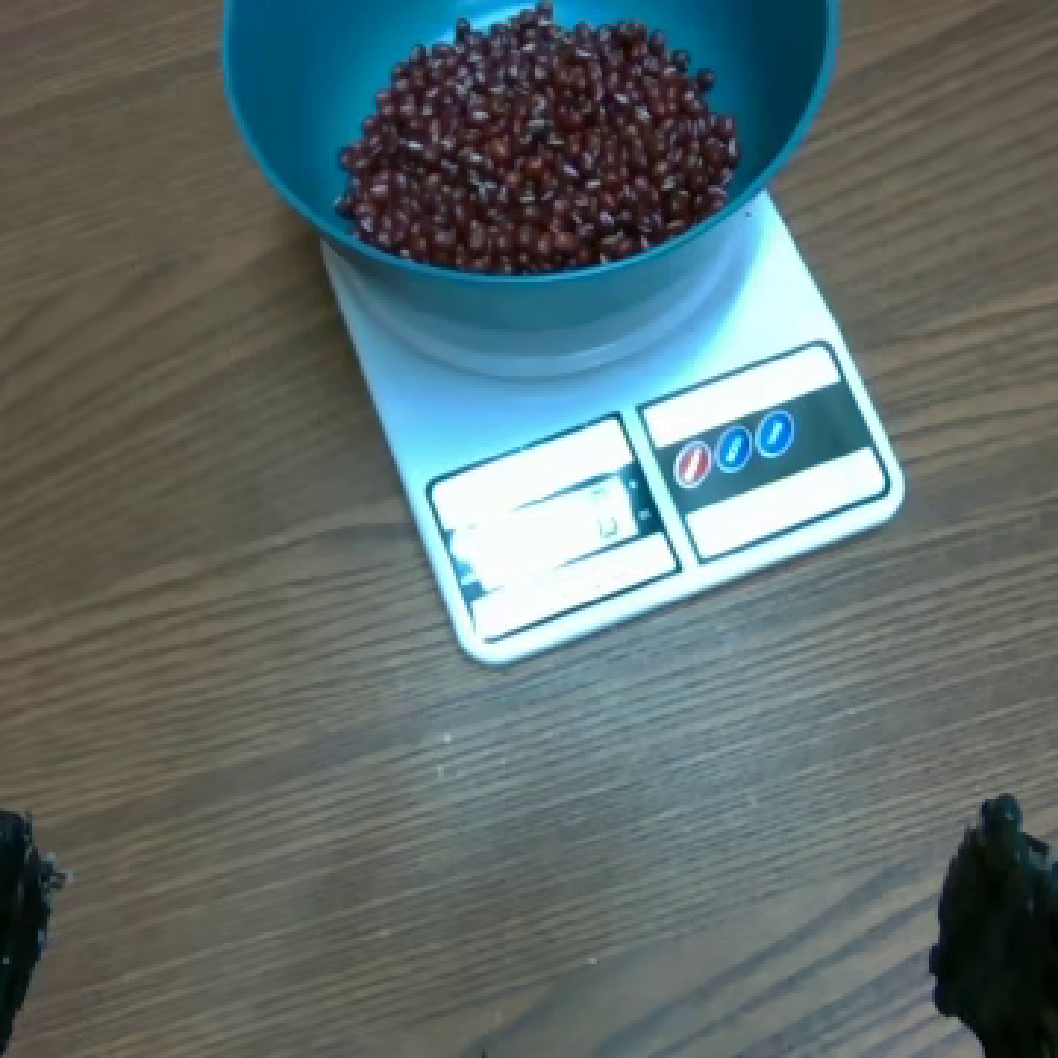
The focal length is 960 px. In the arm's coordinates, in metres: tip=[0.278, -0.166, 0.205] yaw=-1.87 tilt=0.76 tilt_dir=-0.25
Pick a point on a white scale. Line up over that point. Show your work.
White scale: pixel (639, 474)
Spot straight below the gripper: (534, 844)
Offset right in the image ≈ 0.033 m
Offset up in the image ≈ 0.115 m
Image right, in the arm's axes = (cos(yaw), sin(yaw)) = (cos(-1.87), sin(-1.87)) = (-0.295, -0.956)
Image up, in the arm's axes = (-sin(yaw), cos(yaw)) = (0.956, -0.295)
Move = offset right × image right + offset up × image up = 0.033 × (-0.295, -0.956) + 0.115 × (0.956, -0.295) = (0.100, -0.065) m
New position = tip + move = (0.278, -0.166) + (0.100, -0.065) = (0.378, -0.231) m
Length of the move = √(0.100² + (-0.065)²) = 0.119 m
Lined up before moving (within 0.02 m)? 0.119 ≥ 0.02, so no
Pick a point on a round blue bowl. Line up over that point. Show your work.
Round blue bowl: pixel (312, 48)
Spot straight below the gripper: (534, 844)
Offset right in the image ≈ -0.069 m
Offset up in the image ≈ 0.235 m
Image right, in the arm's axes = (cos(yaw), sin(yaw)) = (cos(-1.87), sin(-1.87)) = (-0.295, -0.956)
Image up, in the arm's axes = (-sin(yaw), cos(yaw)) = (0.956, -0.295)
Move = offset right × image right + offset up × image up = -0.069 × (-0.295, -0.956) + 0.235 × (0.956, -0.295) = (0.245, -0.003) m
New position = tip + move = (0.278, -0.166) + (0.245, -0.003) = (0.523, -0.169) m
Length of the move = √(0.245² + (-0.003)²) = 0.245 m
Lined up before moving (within 0.02 m)? 0.245 ≥ 0.02, so no
